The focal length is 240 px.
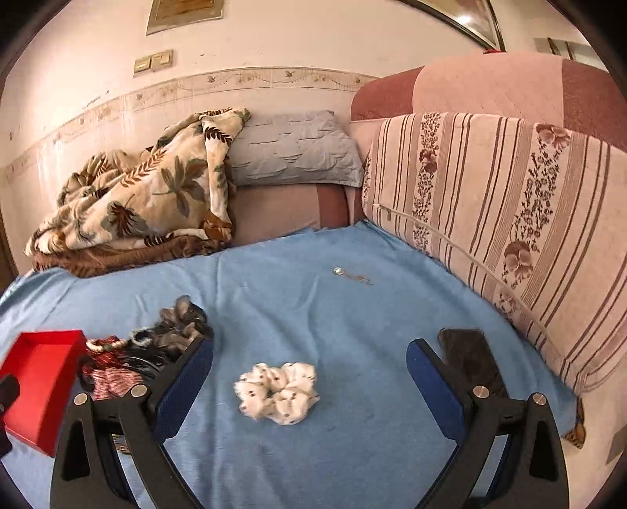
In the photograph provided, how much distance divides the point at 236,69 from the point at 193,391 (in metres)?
1.011

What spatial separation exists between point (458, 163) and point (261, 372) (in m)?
0.461

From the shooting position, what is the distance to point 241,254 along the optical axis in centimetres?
56.8

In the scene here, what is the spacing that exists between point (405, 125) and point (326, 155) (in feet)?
0.776

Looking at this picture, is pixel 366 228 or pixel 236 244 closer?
pixel 236 244

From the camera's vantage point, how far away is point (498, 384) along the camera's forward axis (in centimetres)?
20.1

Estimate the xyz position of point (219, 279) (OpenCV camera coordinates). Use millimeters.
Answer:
(-184, 20, 466)

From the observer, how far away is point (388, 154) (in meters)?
0.545

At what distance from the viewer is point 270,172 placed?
58.1 cm

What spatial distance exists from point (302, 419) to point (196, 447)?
0.119 metres

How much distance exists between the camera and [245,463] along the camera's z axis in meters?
0.167

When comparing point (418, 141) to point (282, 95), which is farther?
point (282, 95)

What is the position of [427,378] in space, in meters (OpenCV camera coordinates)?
(0.049, 0.045, 0.084)

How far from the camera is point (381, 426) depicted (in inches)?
7.82

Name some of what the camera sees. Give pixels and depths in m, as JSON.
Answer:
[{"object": "blue cloth", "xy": [353, 321], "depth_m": 0.349}, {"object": "white scrunchie", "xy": [279, 392], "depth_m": 0.225}]

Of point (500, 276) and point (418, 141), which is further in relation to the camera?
point (418, 141)

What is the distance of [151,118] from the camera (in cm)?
62.0

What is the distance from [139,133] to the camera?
628 mm
